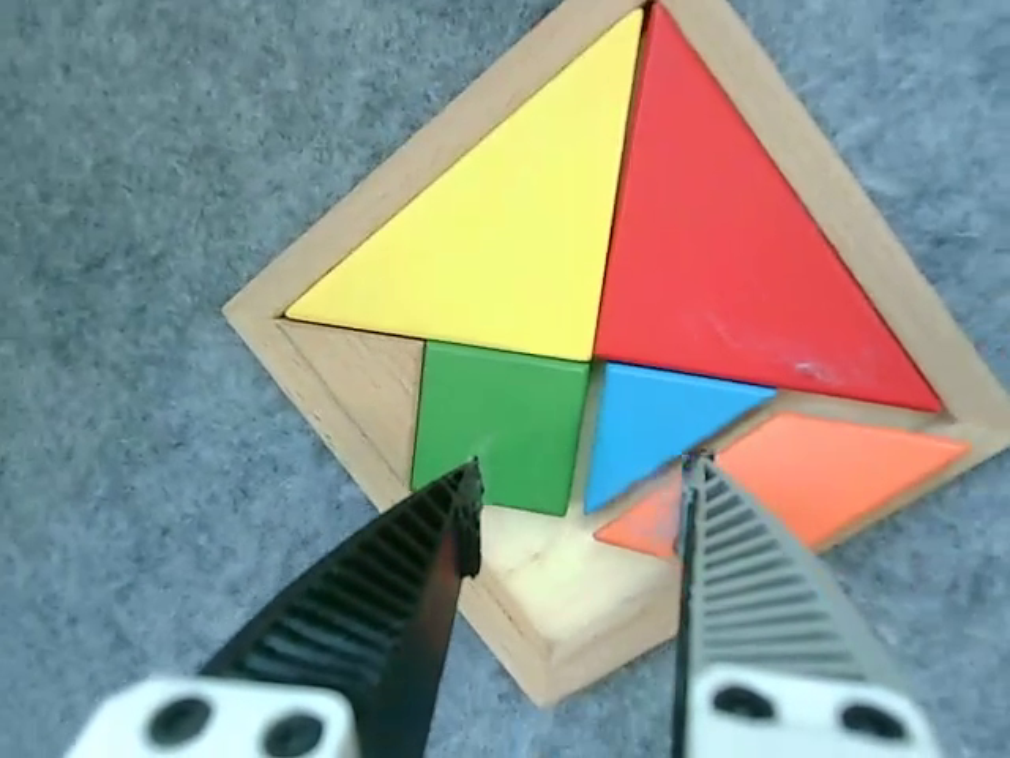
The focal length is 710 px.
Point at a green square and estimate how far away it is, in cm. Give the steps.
Pixel: (497, 428)
Endpoints: (416, 417), (576, 440)
Apparent span = √((576 - 416)² + (440 - 417)²) = 162 px
True span ≈ 3.5 cm
Depth = focal length × true span / apparent span = 710 × 3.5 / 162 = 15.3 cm
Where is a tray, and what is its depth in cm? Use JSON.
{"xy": [349, 376], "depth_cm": 15.7}
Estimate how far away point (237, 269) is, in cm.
16.5
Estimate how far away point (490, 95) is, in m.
0.14
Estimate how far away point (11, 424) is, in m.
0.18
